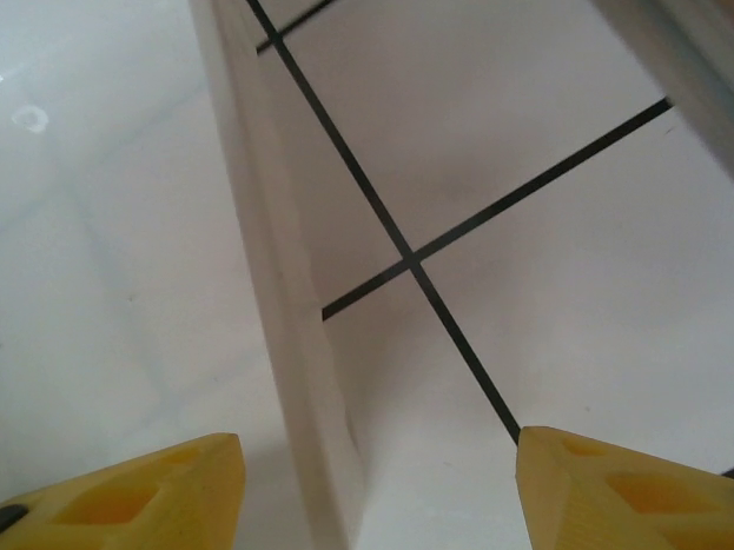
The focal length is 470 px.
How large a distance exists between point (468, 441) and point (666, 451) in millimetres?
56

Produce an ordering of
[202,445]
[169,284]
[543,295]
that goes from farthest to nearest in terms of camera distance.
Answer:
1. [169,284]
2. [543,295]
3. [202,445]

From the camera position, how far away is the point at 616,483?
6.7 centimetres

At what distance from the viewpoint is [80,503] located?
0.066 metres

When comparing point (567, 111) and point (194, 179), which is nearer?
point (567, 111)

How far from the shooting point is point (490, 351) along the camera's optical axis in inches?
5.75

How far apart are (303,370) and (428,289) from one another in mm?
49

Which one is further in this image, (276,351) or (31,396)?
(31,396)

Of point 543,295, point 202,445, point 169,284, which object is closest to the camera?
point 202,445

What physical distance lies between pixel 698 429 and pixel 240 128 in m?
0.178

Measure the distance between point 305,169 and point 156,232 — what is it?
63mm

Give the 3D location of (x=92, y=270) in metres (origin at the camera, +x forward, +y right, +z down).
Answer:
(0.181, -0.108, -0.002)

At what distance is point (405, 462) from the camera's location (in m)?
0.147

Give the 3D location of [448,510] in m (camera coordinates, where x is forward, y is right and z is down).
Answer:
(0.143, 0.025, 0.073)

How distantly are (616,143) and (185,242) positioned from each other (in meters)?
0.152

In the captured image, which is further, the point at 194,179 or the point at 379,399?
the point at 194,179

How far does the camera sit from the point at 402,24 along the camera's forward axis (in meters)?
0.166

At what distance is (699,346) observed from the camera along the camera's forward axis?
0.439ft

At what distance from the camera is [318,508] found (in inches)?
5.86

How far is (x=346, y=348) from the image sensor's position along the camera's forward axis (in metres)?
0.156

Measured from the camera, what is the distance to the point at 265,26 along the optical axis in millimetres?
178

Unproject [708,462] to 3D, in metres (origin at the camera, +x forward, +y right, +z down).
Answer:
(0.130, 0.097, 0.053)

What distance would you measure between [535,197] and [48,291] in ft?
0.615
